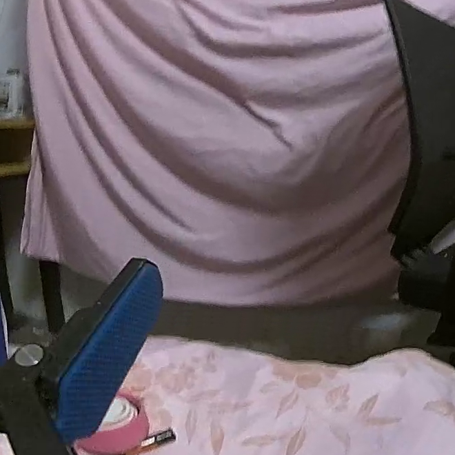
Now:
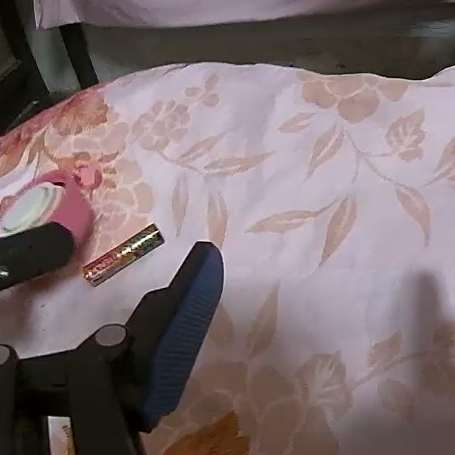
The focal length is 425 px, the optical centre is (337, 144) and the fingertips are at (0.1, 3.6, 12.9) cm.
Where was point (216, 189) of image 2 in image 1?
[216, 420]
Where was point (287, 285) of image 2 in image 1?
out of view
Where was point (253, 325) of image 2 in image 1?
out of view
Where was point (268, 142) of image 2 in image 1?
[251, 396]
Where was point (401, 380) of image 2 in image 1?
out of view
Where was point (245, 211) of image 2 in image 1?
[236, 433]
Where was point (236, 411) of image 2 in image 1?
out of view
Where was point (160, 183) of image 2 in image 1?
[176, 411]
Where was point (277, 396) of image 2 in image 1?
out of view
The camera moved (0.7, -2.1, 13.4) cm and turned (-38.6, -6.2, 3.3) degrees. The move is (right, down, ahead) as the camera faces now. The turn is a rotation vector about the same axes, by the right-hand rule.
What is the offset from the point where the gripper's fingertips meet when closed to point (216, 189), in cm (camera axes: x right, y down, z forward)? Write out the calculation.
Same point in image 1: (216, 420)
Lens distortion: too large to triangulate
Depth by eye ≈ 18.8 cm
Right of the camera ≈ -5.6 cm
Down from the camera ≈ 2.1 cm
From the fingertips = (right, down, depth) - fingertips = (-5.6, 2.1, 18.8) - (0.1, 3.6, 12.9) = (-5.7, -1.5, 5.9) cm
Would the fingertips close on that exact spot? no
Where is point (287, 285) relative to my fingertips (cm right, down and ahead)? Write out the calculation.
Same point in image 1: out of view, so can't triangulate
Depth by eye ≈ 15.4 cm
Right of the camera ≈ -1.9 cm
Down from the camera ≈ 5.3 cm
From the fingertips = (right, down, depth) - fingertips = (-1.9, 5.3, 15.4) - (0.1, 3.6, 12.9) = (-2.0, 1.7, 2.5) cm
Would the fingertips close on that exact spot? no
